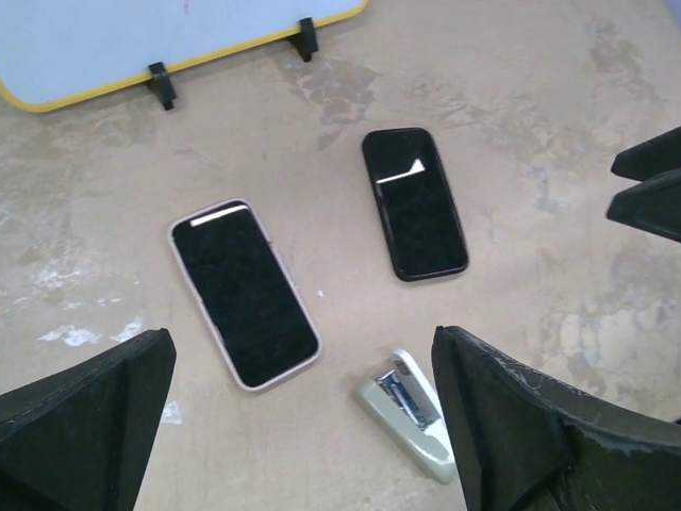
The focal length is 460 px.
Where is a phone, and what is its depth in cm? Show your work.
Pixel: (416, 208)
Opposite edges: (395, 129), (435, 276)
Size in the image = √((435 − 395)² + (276 − 129)²) = 152 px
Actual size ≈ 15.1 cm
Depth = focal length × actual size ÷ size in the image = 460 × 15.1 ÷ 152 = 45.7 cm
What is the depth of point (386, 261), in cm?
42.1
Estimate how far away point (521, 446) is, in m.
0.087
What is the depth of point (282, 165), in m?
0.422
